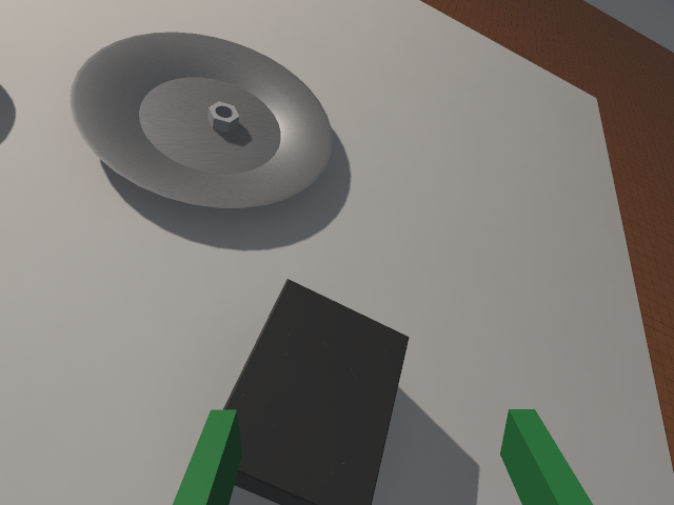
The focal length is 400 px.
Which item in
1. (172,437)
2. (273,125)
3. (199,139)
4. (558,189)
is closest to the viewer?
(172,437)

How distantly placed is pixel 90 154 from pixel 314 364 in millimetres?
198

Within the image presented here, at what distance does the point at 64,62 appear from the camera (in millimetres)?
287

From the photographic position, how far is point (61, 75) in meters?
0.280

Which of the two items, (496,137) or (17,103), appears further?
(496,137)

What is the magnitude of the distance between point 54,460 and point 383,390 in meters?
0.144

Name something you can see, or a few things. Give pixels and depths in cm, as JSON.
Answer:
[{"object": "box", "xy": [316, 402], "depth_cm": 17.5}, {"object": "plate", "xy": [173, 132], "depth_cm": 28.1}, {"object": "nut", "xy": [225, 113], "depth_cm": 30.2}]

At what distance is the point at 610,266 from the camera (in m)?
0.377

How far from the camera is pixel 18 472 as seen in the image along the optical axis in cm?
16.5

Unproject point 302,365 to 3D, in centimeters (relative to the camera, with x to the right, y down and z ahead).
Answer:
(-1.5, 5.1, 18.1)

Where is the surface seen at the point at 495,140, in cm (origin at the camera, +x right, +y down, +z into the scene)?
(16.8, -11.9, 42.8)

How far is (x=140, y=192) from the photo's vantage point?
9.93 inches

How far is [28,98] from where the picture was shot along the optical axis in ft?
0.856

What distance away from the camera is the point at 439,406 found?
0.243 m

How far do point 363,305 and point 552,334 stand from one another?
0.155 metres

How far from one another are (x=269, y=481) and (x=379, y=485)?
0.264ft

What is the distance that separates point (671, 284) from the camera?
1772 millimetres

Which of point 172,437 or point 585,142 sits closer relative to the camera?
point 172,437
